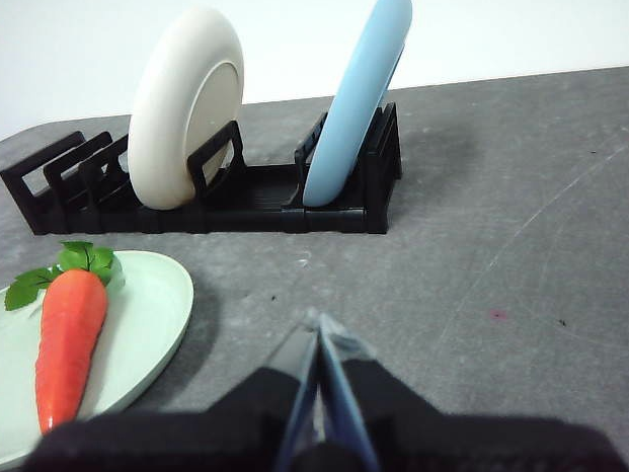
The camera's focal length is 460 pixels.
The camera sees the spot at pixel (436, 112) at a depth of 62 cm.
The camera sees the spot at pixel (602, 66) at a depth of 65 cm.
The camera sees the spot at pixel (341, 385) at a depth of 9 cm.
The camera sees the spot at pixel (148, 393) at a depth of 29 cm.
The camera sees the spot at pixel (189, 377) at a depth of 30 cm.
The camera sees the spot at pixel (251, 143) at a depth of 65 cm.
